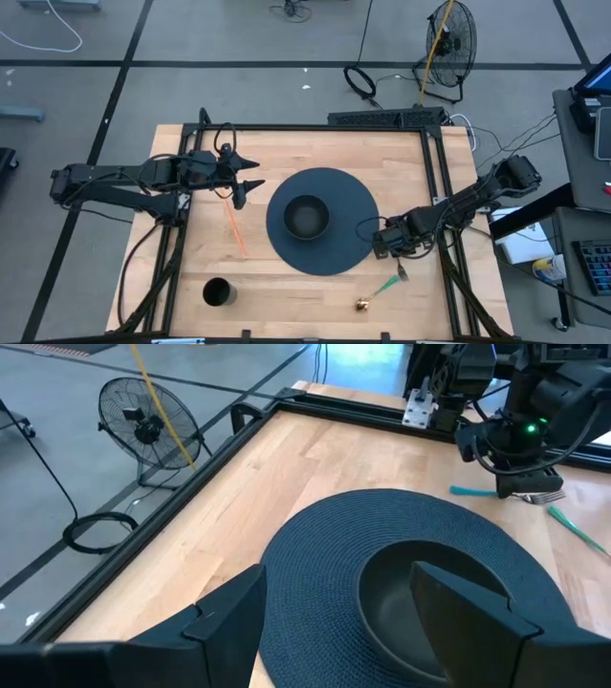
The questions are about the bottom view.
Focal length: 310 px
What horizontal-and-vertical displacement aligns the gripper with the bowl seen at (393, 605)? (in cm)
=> 8.8 cm right; 16.0 cm down
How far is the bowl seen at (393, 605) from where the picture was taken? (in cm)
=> 35.6 cm
